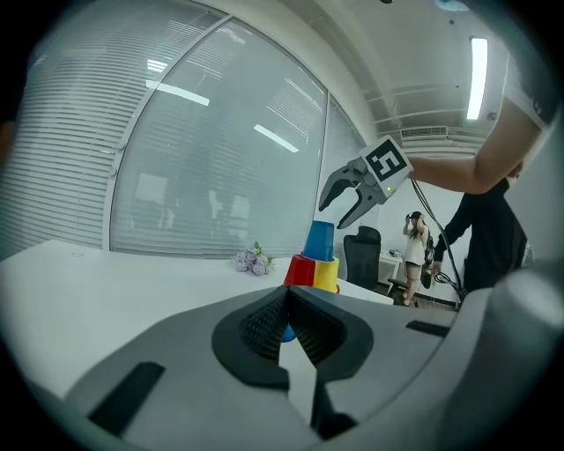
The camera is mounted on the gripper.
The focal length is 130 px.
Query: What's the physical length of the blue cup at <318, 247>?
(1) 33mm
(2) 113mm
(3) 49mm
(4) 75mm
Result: (4) 75mm
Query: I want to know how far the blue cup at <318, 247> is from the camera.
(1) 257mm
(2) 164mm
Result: (1) 257mm
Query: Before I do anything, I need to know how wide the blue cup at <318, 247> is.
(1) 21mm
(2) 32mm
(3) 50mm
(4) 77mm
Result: (3) 50mm
